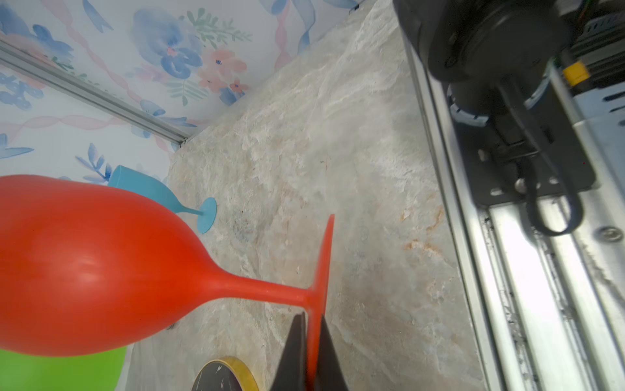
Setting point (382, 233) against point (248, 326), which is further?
point (248, 326)

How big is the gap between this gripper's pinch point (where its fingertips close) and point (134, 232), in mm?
85

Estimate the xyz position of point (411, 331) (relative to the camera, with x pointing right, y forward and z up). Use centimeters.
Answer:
(9.7, 20.4, -11.5)

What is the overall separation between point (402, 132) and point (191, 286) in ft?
0.829

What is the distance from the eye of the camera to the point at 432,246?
0.211 metres

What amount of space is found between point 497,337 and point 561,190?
11.5cm

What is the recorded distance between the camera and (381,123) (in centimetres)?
27.7

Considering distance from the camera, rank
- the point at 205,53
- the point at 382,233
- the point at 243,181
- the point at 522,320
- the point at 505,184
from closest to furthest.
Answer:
the point at 522,320 → the point at 505,184 → the point at 382,233 → the point at 243,181 → the point at 205,53

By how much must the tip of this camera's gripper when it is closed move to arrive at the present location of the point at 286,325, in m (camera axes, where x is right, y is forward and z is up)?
(-0.029, 0.191, -0.104)

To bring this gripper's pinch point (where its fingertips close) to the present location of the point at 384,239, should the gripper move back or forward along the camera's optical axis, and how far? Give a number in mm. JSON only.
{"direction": "forward", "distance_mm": 145}

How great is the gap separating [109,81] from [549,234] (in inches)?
33.25

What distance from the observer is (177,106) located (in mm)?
639

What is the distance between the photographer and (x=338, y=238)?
273mm

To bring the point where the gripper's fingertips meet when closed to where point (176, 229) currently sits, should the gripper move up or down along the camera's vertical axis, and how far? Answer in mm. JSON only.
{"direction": "up", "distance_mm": 36}

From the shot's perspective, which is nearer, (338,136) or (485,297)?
(485,297)

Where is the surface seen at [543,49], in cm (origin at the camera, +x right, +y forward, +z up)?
(12.4, 11.6, 7.4)

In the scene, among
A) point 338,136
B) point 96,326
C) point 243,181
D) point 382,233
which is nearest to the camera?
point 96,326

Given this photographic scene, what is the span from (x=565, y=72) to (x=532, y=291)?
16.6 centimetres

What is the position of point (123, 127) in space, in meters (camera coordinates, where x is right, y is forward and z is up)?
(-0.537, 0.637, 0.197)

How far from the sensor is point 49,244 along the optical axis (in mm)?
83

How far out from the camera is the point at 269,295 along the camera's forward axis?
10.3cm

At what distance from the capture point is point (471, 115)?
0.197m

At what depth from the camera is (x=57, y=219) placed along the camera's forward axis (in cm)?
8.8

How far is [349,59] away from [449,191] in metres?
0.245

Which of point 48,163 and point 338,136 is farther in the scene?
point 48,163

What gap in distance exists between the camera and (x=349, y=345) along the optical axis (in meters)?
0.234

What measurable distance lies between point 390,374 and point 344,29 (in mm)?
446
